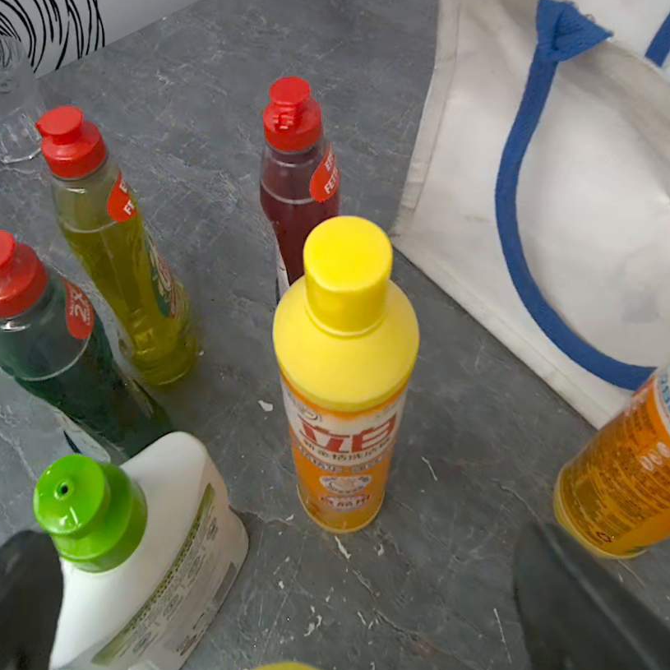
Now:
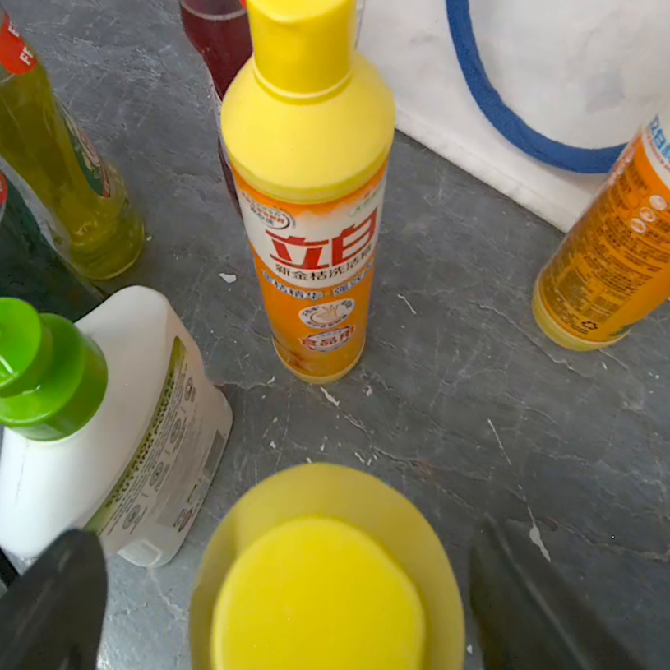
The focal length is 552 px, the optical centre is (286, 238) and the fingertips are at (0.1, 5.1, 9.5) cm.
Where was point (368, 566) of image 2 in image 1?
out of view
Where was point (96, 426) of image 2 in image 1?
[131, 564]
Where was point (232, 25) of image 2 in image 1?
[300, 208]
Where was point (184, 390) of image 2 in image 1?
[207, 530]
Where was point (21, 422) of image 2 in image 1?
[75, 557]
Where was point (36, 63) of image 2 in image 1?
[135, 211]
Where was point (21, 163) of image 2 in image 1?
[108, 289]
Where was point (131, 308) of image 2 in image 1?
[175, 457]
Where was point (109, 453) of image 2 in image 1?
[136, 587]
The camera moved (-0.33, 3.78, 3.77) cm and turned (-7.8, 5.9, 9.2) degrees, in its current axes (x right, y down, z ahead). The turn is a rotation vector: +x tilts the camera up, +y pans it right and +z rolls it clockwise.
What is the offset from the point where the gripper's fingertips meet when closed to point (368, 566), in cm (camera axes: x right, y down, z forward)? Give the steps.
Same point in image 1: out of view, so can't triangulate
Depth: about 8.2 cm
Right of the camera: about 1.2 cm
Down from the camera: about 4.5 cm
From the fingertips = (right, down, depth) - fingertips = (1.2, 4.5, 8.2) - (0.1, 5.1, 9.5) = (1.1, -0.6, -1.3) cm
Would the fingertips close on that exact spot? maybe
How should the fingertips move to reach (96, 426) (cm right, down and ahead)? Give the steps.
Same point in image 1: (131, 564)
Lens distortion: small, but non-square pixels can throw off triangulation
Depth: about 16.4 cm
Right of the camera: about -5.6 cm
Down from the camera: about 5.2 cm
From the fingertips = (right, down, depth) - fingertips = (-5.6, 5.2, 16.4) - (0.1, 5.1, 9.5) = (-5.7, 0.1, 6.9) cm
Would the fingertips close on that exact spot? no
